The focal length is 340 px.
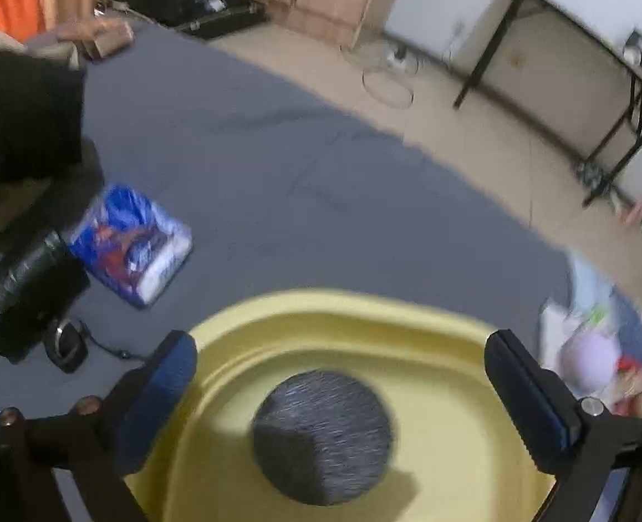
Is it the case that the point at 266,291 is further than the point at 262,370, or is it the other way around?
the point at 266,291

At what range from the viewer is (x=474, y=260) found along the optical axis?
10.75 inches

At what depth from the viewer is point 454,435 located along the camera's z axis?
0.189m

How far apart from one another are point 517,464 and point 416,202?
22.4 centimetres

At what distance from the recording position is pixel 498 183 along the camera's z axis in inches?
48.16

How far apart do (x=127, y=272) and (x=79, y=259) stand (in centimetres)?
3.4

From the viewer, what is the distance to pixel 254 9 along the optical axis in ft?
4.099

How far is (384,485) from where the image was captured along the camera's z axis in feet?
0.554

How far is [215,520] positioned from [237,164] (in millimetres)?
241

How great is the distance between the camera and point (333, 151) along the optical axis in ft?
0.945

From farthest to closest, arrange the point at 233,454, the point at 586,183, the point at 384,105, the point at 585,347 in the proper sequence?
the point at 586,183 → the point at 384,105 → the point at 585,347 → the point at 233,454

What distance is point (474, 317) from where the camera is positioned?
0.245 meters

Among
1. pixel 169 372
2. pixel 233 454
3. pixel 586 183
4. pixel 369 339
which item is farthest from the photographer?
pixel 586 183

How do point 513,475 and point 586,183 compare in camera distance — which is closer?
point 513,475

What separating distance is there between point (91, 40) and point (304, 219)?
1.072ft

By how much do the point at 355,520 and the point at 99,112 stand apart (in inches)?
14.38

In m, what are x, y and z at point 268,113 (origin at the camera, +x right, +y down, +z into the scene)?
(-0.049, -0.134, 0.291)

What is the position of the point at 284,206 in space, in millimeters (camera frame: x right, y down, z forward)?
(-27, -39, 246)

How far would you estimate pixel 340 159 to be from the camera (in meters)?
0.285

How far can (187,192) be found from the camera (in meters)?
0.230

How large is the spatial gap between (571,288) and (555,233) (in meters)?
1.151

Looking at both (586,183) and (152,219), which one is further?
(586,183)

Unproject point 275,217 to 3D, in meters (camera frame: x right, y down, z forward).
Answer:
(-0.032, -0.031, 0.240)
